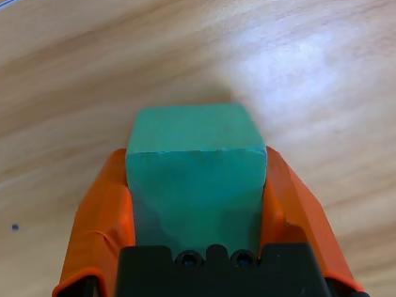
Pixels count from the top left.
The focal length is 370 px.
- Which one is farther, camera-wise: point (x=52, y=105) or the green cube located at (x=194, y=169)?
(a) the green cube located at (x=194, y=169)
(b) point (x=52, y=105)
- (b)
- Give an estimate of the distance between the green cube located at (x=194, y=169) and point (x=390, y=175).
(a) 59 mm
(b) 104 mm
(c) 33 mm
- (b)
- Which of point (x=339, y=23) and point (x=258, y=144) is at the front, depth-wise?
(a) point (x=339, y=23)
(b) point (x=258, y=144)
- (b)
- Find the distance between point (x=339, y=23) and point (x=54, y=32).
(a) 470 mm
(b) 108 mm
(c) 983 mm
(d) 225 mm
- (b)
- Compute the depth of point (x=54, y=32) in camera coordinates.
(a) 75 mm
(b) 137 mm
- (b)
